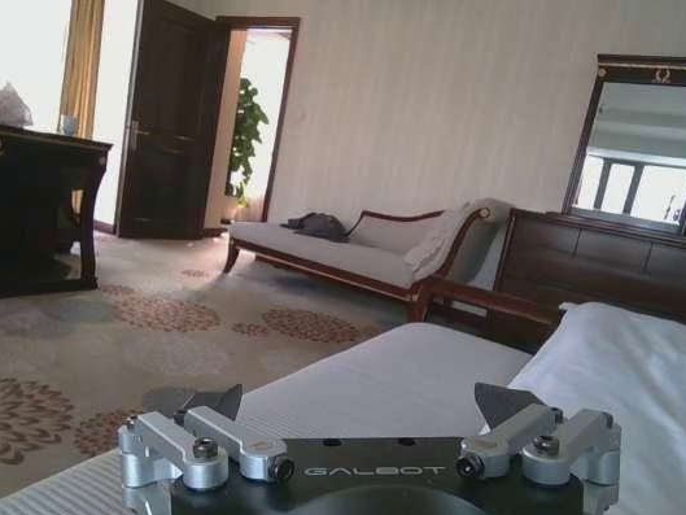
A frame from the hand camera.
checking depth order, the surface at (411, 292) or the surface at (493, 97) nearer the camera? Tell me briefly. The surface at (411, 292) is nearer.
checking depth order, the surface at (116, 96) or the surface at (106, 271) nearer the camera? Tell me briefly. The surface at (106, 271) is nearer.
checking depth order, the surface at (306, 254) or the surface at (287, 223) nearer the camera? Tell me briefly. The surface at (306, 254) is nearer.
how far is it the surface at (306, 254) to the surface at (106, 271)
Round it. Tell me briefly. That's roughly 1.3 meters.
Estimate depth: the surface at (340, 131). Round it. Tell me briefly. Approximately 4.2 meters.
